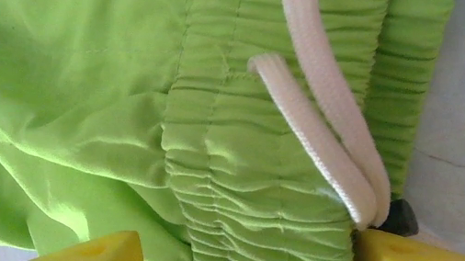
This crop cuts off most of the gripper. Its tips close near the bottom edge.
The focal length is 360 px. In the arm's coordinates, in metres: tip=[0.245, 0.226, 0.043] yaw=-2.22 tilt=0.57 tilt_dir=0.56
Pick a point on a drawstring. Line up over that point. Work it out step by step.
Drawstring: at (316, 67)
Going straight down, the gripper lands at: (245, 249)
Error right in the picture ≈ 0.017 m
Error up in the picture ≈ 0.048 m
Picture right, in the arm's axes = (cos(yaw), sin(yaw)) = (cos(-2.22), sin(-2.22)) = (-0.605, -0.797)
Picture up, in the arm's axes = (-sin(yaw), cos(yaw)) = (0.797, -0.605)
Move = error right × picture right + error up × picture up = 0.017 × (-0.605, -0.797) + 0.048 × (0.797, -0.605) = (0.028, -0.043) m
Goal = tip + move = (0.245, 0.226) + (0.028, -0.043) = (0.273, 0.183) m
Length of the move = √(0.028² + (-0.043)²) = 0.051 m
Lined up already (within 0.02 m)? 0.051 ≥ 0.02, so no
